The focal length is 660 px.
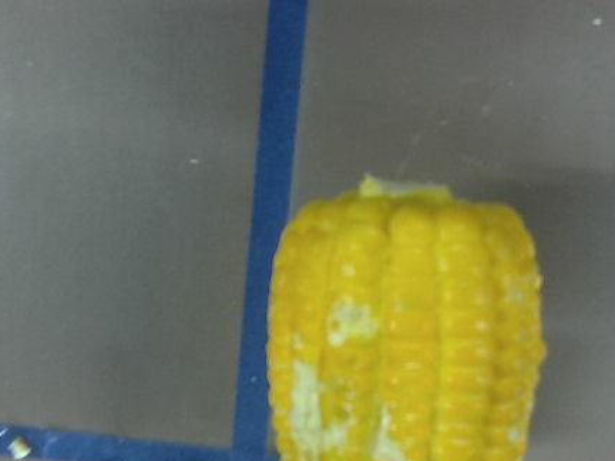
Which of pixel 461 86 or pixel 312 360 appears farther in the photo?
pixel 461 86

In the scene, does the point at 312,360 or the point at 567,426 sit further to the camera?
the point at 567,426

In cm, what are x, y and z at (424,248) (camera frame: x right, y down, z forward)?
(2.0, 0.3, 11.0)

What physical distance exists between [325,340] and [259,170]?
8.1cm

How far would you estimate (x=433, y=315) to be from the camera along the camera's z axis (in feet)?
0.351

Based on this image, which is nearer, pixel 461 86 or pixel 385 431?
pixel 385 431

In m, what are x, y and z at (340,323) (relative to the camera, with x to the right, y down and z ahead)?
(0.006, 0.016, 0.110)

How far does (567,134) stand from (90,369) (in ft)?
0.487

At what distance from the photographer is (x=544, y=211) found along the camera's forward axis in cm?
17.8

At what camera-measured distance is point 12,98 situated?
184 millimetres

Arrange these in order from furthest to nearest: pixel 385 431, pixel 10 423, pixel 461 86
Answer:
1. pixel 10 423
2. pixel 461 86
3. pixel 385 431

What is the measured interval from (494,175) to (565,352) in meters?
0.054

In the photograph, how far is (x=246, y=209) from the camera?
0.601ft

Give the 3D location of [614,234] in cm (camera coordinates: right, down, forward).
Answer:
(8.4, 0.1, 17.7)

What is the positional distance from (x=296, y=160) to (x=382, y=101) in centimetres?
2.8

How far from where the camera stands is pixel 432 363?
4.20 inches

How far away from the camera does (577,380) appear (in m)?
0.183

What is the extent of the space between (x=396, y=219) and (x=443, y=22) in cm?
8.2

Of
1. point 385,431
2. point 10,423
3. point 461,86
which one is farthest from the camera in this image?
point 10,423

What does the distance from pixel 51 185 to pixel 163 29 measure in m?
0.053

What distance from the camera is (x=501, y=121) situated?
0.175 meters

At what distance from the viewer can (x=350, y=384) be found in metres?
0.109

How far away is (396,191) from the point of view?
0.122 m
